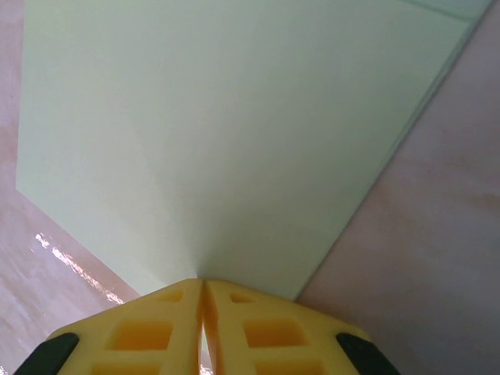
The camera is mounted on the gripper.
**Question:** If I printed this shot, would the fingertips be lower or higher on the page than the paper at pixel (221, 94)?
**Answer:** Lower

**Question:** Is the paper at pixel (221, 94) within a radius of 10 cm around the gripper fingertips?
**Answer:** Yes

